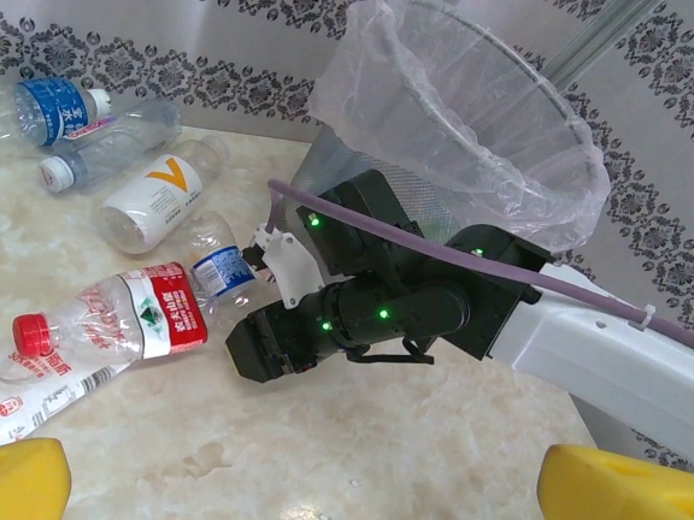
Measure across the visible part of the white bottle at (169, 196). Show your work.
True size ~ 6.3 cm
Edge pixels: (146, 167), (185, 216)
Apparent size = sqrt((185 - 146)**2 + (216 - 167)**2) = 63 px
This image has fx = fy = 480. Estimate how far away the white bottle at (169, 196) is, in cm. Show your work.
Distance = focal length * true size / apparent size = 480 * 6.3 / 63 = 48.0 cm
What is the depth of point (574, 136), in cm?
50.0
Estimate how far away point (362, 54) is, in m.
0.390
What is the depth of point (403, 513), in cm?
49.7
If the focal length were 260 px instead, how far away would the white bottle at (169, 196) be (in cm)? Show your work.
Distance = focal length * true size / apparent size = 260 * 6.3 / 63 = 26.0 cm
